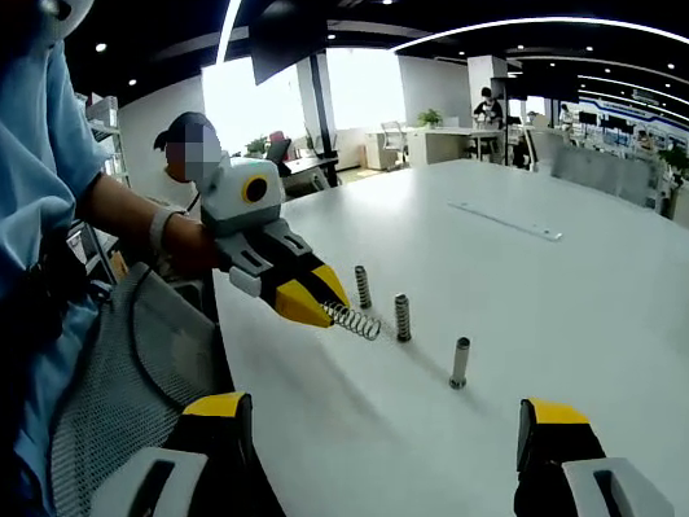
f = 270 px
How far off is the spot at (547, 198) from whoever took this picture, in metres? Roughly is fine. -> 0.63 metres
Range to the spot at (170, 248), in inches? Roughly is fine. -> 11 inches
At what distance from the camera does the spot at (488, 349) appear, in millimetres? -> 256 millimetres
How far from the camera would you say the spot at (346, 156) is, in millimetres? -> 4796 millimetres
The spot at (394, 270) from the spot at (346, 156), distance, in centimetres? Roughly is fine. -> 476 centimetres
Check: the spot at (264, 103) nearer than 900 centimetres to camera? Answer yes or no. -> yes
